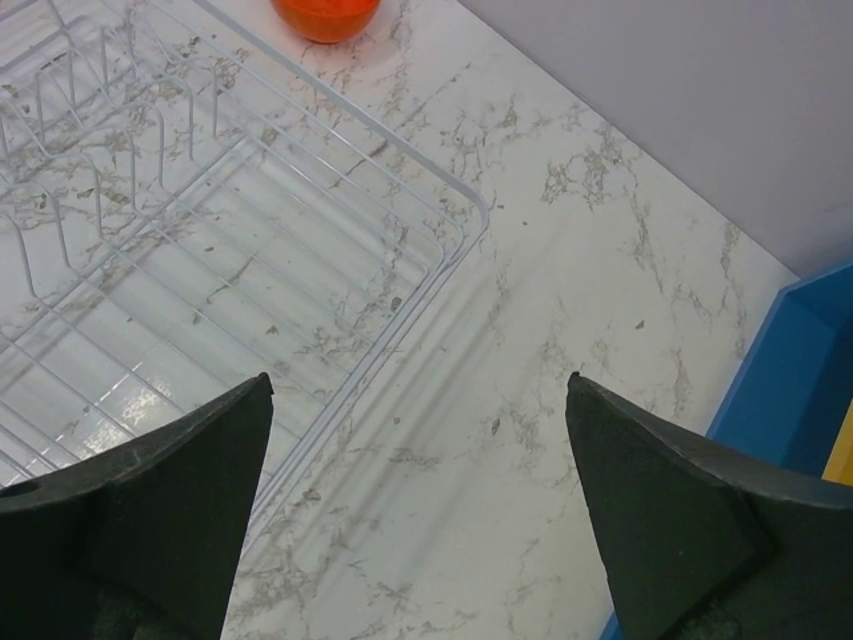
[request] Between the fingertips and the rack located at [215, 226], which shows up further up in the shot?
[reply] The rack located at [215, 226].
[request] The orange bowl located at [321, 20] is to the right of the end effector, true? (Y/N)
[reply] N.
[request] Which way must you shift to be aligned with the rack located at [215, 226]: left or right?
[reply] Left.
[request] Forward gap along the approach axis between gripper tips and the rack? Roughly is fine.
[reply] 25 cm.
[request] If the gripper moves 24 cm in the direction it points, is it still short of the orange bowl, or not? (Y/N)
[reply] Y.
